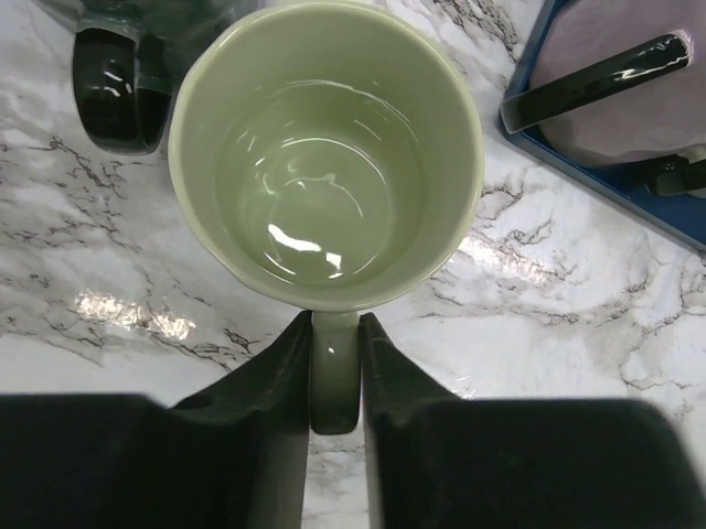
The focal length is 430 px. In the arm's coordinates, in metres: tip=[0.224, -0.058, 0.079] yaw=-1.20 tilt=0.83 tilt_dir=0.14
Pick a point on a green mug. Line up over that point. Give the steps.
Green mug: at (327, 138)
Going straight down, the gripper lands at: (337, 324)
Error right in the picture ≈ 0.000 m
Error up in the picture ≈ 0.066 m
Picture right, in the arm's axes = (cos(yaw), sin(yaw)) = (cos(-1.20), sin(-1.20)) = (0.362, -0.932)
Picture up, in the arm's axes = (-sin(yaw), cos(yaw)) = (0.932, 0.362)
Move = error right × picture right + error up × picture up = 0.000 × (0.362, -0.932) + 0.066 × (0.932, 0.362) = (0.062, 0.024) m
Target = tip + move = (0.224, -0.058) + (0.062, 0.024) = (0.286, -0.034) m
Length of the move = √(0.062² + 0.024²) = 0.066 m
Lined up already (within 0.02 m)? 0.066 ≥ 0.02, so no
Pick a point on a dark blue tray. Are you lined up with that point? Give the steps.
Dark blue tray: at (680, 214)
Going straight down, the gripper lands at: (337, 324)
Error right in the picture ≈ 0.225 m
Error up in the picture ≈ 0.043 m
Picture right, in the arm's axes = (cos(yaw), sin(yaw)) = (cos(-1.20), sin(-1.20)) = (0.362, -0.932)
Picture up, in the arm's axes = (-sin(yaw), cos(yaw)) = (0.932, 0.362)
Move = error right × picture right + error up × picture up = 0.225 × (0.362, -0.932) + 0.043 × (0.932, 0.362) = (0.122, -0.194) m
Target = tip + move = (0.224, -0.058) + (0.122, -0.194) = (0.346, -0.252) m
Length of the move = √(0.122² + (-0.194)²) = 0.229 m
Lined up (within 0.02 m)? 0.229 ≥ 0.02, so no
